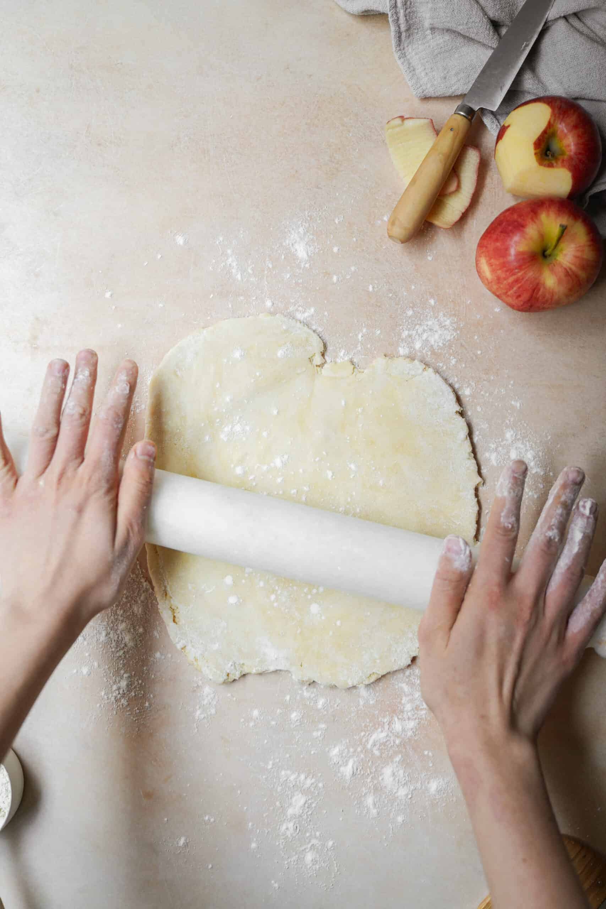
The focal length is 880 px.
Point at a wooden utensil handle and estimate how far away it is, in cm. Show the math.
Pixel: (428, 180)
Edges: (394, 240), (463, 115)
Size in pixels = sqrt((463 - 394)^2 + (240 - 115)^2) = 143 px
Actual size ≈ 9.4 cm
Depth = focal length * actual size / size in pixels = 880 * 9.4 / 143 = 57.8 cm
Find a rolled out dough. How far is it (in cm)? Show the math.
Pixel: (307, 460)
Edges: (296, 675), (307, 329)
Size in pixels = sqrt((307 - 296)^2 + (675 - 329)^2) = 346 px
Actual size ≈ 22.8 cm
Depth = focal length * actual size / size in pixels = 880 * 22.8 / 346 = 58.0 cm
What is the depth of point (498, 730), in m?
0.494
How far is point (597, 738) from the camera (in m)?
0.575
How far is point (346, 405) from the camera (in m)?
0.579
